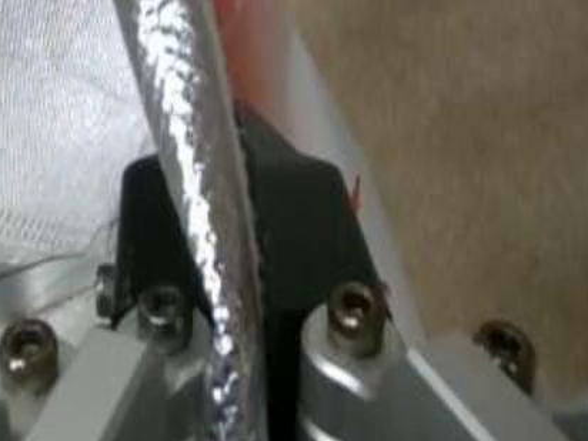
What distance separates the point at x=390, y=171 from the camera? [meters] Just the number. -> 0.809
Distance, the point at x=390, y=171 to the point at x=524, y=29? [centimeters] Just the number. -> 24.8
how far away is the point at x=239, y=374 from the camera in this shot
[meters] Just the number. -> 0.099
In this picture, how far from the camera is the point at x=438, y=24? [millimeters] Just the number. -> 942
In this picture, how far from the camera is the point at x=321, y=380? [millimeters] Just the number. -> 97
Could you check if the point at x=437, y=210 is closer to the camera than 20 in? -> no
